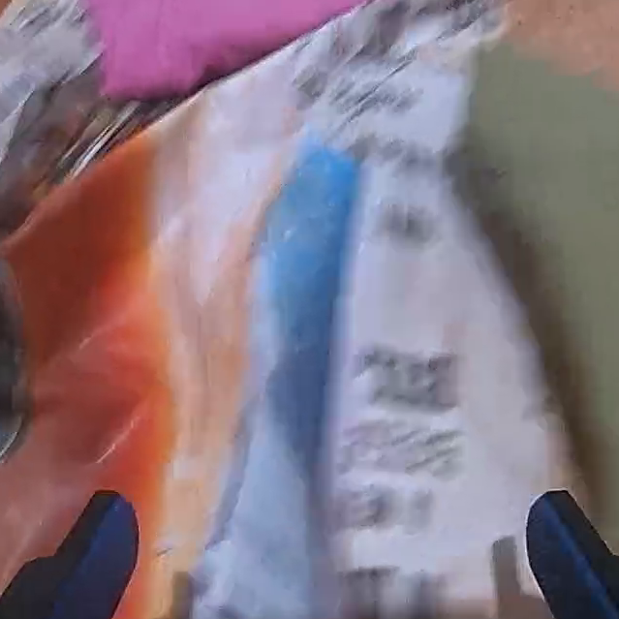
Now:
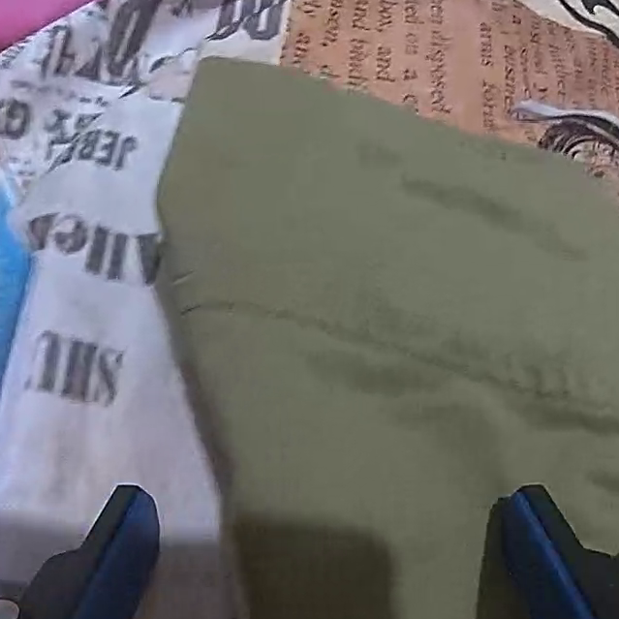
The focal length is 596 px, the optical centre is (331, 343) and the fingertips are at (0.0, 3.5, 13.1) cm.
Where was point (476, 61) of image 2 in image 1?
out of view
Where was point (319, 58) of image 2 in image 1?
[529, 45]
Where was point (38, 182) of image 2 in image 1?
[340, 128]
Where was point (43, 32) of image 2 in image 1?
[325, 27]
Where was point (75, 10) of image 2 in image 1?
[341, 13]
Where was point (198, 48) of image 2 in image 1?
[441, 39]
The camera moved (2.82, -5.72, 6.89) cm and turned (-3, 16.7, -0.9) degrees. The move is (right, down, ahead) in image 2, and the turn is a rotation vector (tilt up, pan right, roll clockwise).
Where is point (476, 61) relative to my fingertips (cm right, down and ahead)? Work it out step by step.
Match in image 1: out of view, so can't triangulate
Depth by eye: about 22.0 cm
Right of the camera: about 5.9 cm
Down from the camera: about -11.6 cm
From the fingertips = (right, down, depth) - fingertips = (5.9, -11.6, 22.0) - (0.0, 3.5, 13.1) = (5.9, -15.1, 8.9) cm
Would the fingertips close on that exact spot? no
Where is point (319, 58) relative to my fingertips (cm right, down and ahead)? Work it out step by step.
Match in image 1: (529, 45)
Lens distortion: too large to triangulate
Depth by eye: about 20.1 cm
Right of the camera: about -0.5 cm
Down from the camera: about -10.5 cm
From the fingertips = (right, down, depth) - fingertips = (-0.5, -10.5, 20.1) - (0.0, 3.5, 13.1) = (-0.5, -14.0, 7.0) cm
Would the fingertips close on that exact spot? no
